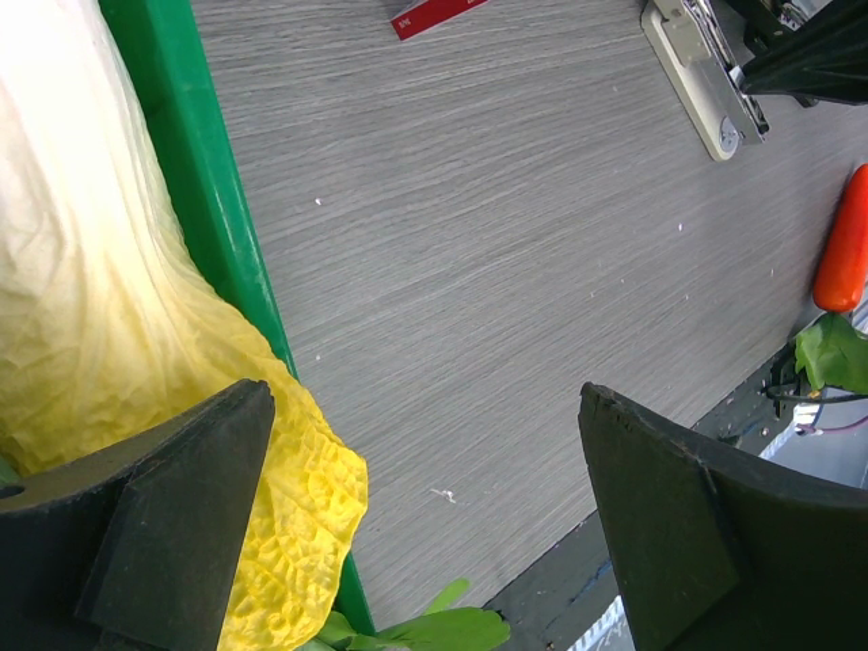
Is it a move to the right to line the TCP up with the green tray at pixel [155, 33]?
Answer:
no
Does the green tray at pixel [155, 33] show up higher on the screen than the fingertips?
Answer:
yes
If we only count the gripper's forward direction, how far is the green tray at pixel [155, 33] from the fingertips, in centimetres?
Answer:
7.3 centimetres
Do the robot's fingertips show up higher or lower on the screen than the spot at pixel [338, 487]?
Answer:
higher
